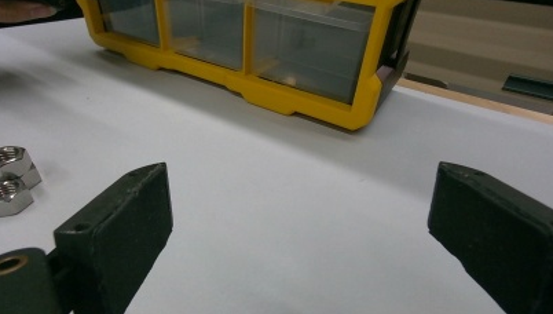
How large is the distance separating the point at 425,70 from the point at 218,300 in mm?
1338

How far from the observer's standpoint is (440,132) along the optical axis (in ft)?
0.954

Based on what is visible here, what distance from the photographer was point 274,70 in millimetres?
297

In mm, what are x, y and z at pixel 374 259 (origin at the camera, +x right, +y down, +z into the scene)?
(55, 57, 167)

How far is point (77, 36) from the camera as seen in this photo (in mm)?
461

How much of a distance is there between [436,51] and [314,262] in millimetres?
1280

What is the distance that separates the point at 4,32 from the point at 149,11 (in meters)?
0.289

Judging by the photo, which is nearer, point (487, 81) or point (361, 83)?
point (361, 83)

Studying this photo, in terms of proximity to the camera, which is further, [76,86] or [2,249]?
[76,86]

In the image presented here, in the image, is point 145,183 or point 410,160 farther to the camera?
point 410,160

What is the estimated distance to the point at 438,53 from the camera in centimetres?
118.0

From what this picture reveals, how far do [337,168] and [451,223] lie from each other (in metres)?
0.147

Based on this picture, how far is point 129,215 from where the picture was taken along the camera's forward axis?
2.79 inches

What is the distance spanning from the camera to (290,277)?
6.10 inches

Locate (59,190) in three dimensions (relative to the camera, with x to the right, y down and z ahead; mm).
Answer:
(-142, 22, 193)

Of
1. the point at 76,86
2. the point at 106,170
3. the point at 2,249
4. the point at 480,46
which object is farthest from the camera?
the point at 480,46

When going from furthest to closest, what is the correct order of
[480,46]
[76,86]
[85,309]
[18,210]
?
[480,46] > [76,86] > [18,210] > [85,309]

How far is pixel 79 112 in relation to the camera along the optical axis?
0.275 meters

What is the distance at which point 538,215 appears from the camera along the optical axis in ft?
0.211

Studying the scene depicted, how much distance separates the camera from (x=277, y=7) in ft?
0.821

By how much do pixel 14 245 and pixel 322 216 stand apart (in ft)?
0.567

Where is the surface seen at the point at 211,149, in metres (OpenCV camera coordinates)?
(-0.053, -0.006, 0.242)

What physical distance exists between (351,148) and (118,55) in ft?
1.113
